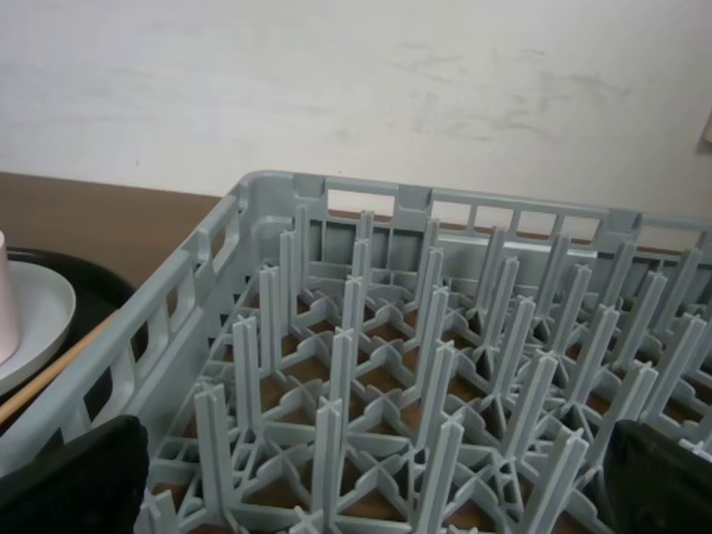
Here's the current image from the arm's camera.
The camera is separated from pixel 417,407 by 32.1 cm.
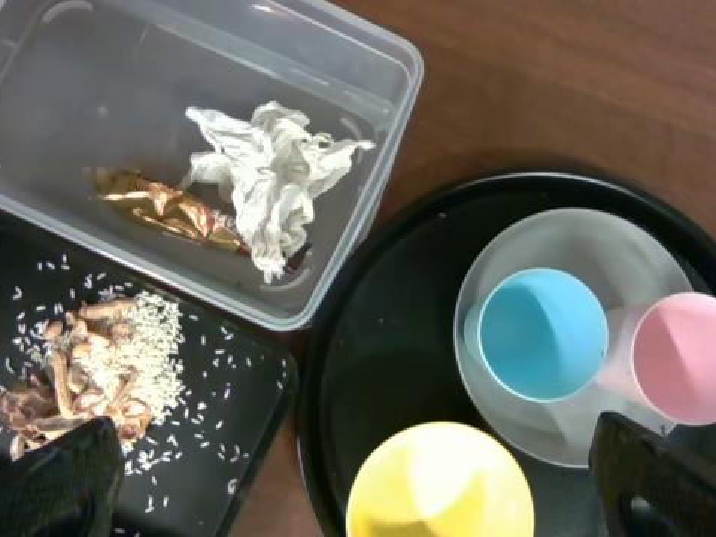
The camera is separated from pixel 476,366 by 35.7 cm.
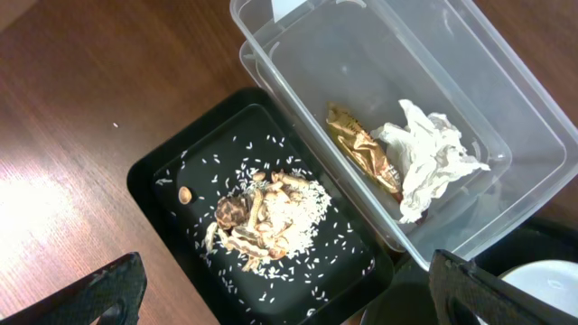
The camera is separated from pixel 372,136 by 35.1 cm.
